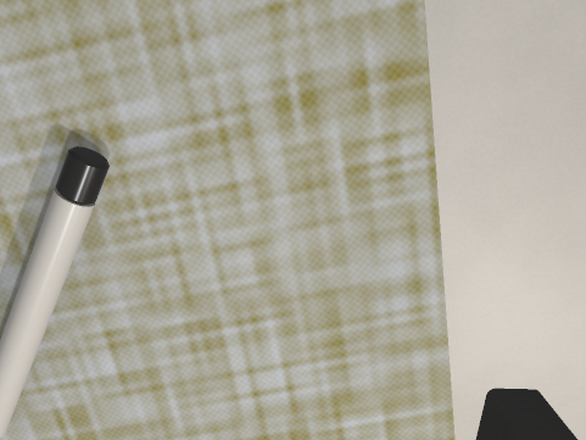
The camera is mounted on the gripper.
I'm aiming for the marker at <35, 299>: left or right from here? left
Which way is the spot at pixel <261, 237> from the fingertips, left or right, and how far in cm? right 2.6 centimeters
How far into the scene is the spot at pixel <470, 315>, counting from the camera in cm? 19.9 centimeters
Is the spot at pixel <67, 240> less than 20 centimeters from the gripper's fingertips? yes
